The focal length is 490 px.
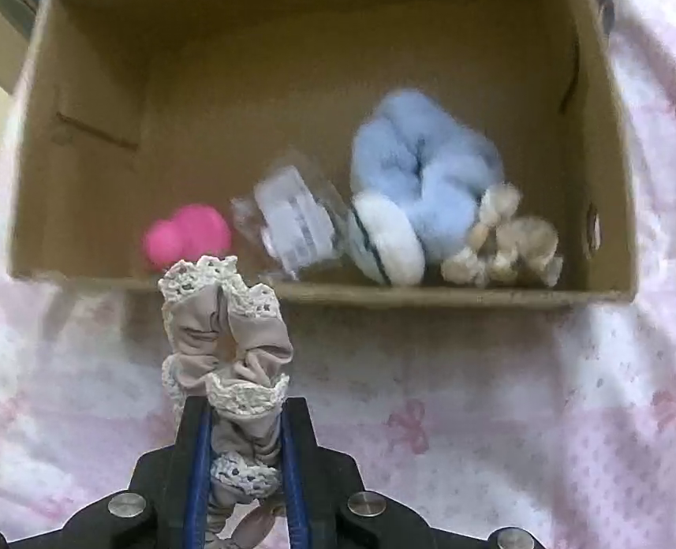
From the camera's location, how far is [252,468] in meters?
0.101

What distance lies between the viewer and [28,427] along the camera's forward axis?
25.0cm

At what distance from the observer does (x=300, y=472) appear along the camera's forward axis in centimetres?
8.6

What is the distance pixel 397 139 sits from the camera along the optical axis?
226 millimetres

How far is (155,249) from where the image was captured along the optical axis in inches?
9.88

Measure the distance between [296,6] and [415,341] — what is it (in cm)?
20.8

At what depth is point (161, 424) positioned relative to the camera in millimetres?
236

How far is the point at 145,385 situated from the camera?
0.246 metres

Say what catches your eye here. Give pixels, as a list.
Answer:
- lace-trimmed grey scrunchie (231, 344)

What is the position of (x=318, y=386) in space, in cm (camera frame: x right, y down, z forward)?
(-0.9, 5.2, 22.5)

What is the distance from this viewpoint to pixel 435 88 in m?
0.252

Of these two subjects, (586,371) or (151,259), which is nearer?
(586,371)

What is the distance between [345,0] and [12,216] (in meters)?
0.225

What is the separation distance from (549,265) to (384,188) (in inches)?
3.21

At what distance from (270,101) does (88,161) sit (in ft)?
0.384

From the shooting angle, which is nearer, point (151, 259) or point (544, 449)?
point (544, 449)

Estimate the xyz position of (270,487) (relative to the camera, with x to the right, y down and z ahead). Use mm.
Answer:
(-14, 48, 102)

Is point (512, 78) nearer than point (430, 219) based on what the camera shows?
No
